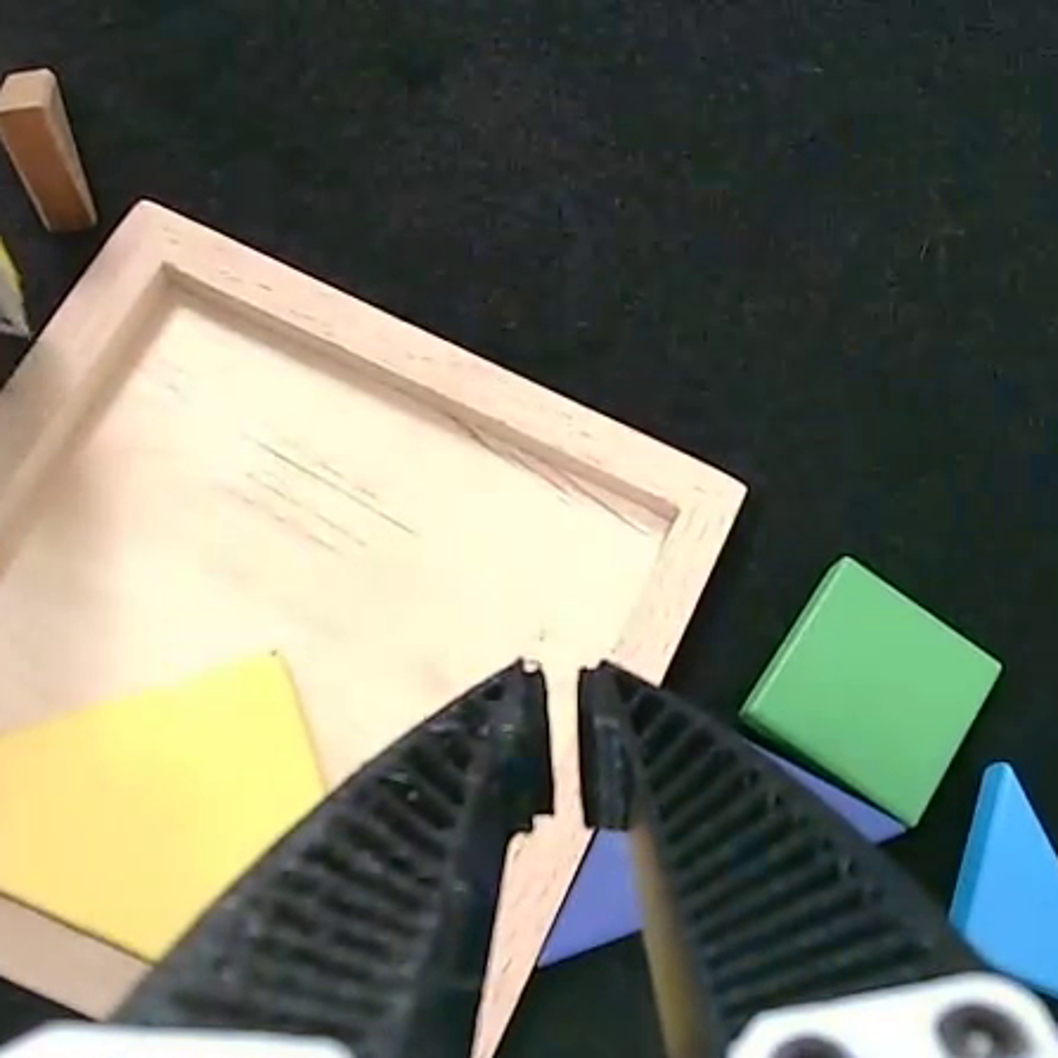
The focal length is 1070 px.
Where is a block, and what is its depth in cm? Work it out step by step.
Location: (46, 147)
Opposite edges: (15, 71), (63, 232)
Size in pixels = √((63 - 15)² + (232 - 71)²) = 168 px
Physical size ≈ 2.9 cm
Distance from the camera = focal length × physical size / size in pixels = 1070 × 2.9 / 168 = 18.5 cm
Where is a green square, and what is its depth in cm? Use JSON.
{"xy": [872, 687], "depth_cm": 19.1}
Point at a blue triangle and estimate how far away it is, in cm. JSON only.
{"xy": [1033, 900], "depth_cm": 18.6}
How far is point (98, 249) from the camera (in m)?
0.197
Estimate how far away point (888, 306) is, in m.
0.223
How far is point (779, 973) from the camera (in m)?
0.086
